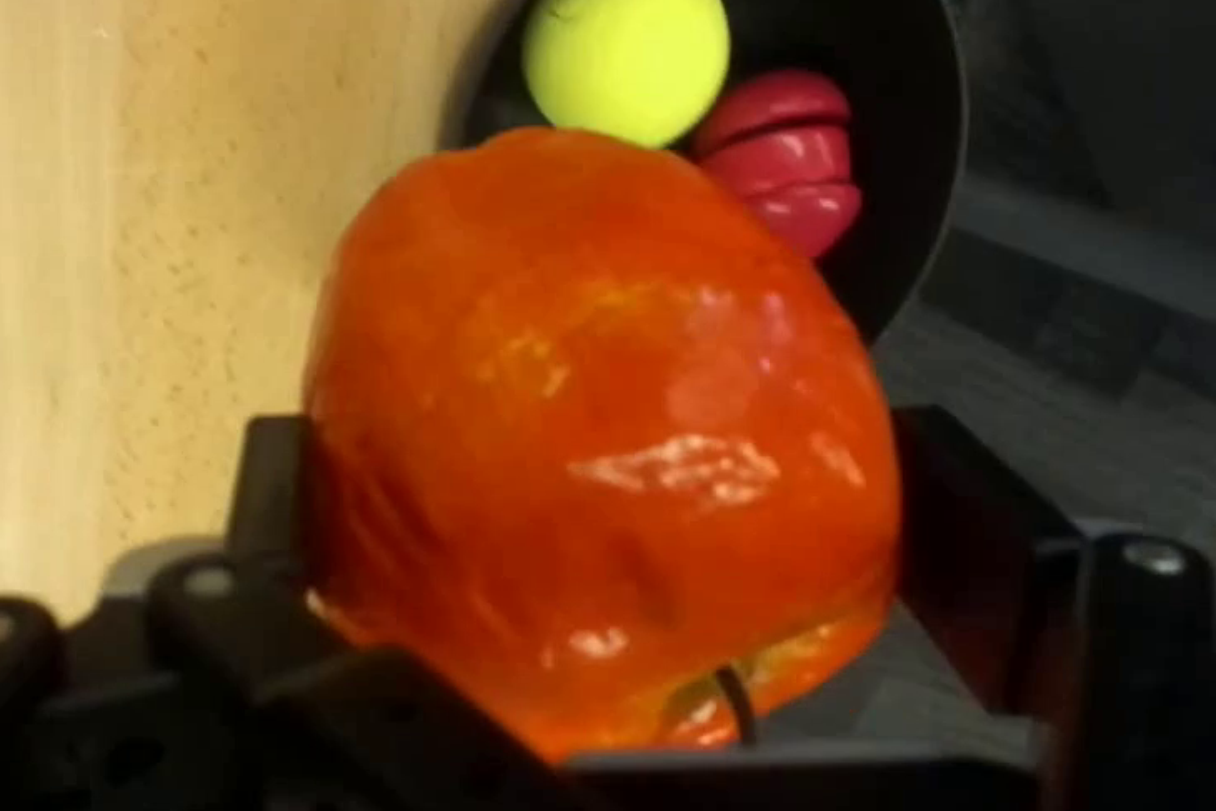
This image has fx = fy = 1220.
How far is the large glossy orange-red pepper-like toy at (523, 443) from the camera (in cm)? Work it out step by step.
Actual size ≈ 6.7 cm
Edge pixels: (317, 454), (891, 426)
Size in the image = √((891 − 317)² + (454 − 426)²) = 575 px
Depth = focal length × actual size ÷ size in the image = 1220 × 6.7 ÷ 575 = 14.2 cm
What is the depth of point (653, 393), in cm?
13.3
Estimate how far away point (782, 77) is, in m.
0.386
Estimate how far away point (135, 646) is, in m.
0.116
